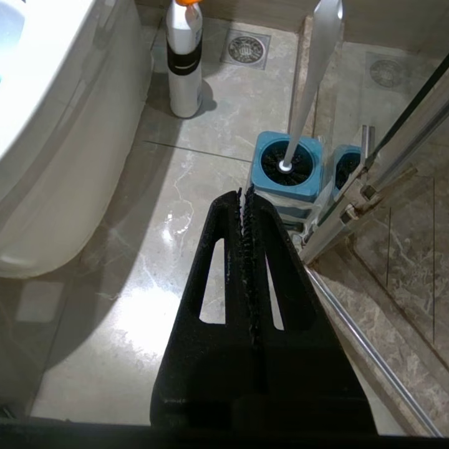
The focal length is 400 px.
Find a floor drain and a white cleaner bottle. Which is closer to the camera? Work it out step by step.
Floor drain: pixel (386, 69), depth: about 86.2 cm
White cleaner bottle: pixel (183, 17), depth: about 61.1 cm
Compare the depths: 61.1 < 86.2
Closer to the camera: white cleaner bottle
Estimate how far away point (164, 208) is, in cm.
75.6
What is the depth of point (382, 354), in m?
0.629
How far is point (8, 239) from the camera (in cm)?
48.5
